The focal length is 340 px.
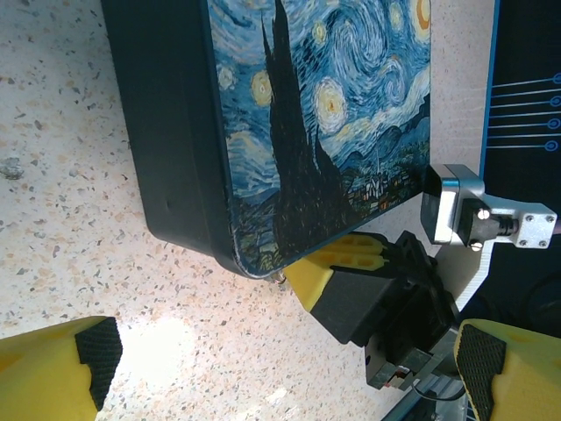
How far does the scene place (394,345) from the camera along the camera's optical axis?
0.650 feet

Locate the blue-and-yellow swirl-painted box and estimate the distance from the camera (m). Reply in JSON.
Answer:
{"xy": [324, 115], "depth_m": 0.144}

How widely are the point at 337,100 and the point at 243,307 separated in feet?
0.469

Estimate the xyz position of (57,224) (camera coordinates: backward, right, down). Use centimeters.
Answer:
(-14.3, -9.4, 0.6)

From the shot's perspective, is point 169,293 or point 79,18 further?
point 169,293

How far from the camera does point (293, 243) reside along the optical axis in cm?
13.8

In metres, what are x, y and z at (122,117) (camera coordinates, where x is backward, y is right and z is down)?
(-0.157, -0.073, -0.043)

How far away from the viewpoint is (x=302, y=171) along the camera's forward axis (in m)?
0.138

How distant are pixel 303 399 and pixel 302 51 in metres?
0.266

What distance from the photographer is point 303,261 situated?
0.693 feet

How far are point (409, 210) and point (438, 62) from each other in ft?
0.614

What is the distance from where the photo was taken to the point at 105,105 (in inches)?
5.96

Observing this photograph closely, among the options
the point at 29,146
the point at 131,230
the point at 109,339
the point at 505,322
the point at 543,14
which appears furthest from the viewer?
the point at 543,14

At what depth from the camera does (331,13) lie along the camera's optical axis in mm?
141

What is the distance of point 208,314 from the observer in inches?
8.02

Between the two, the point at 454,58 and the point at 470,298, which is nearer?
the point at 470,298

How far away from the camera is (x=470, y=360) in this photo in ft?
0.284

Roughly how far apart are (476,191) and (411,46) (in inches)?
3.54
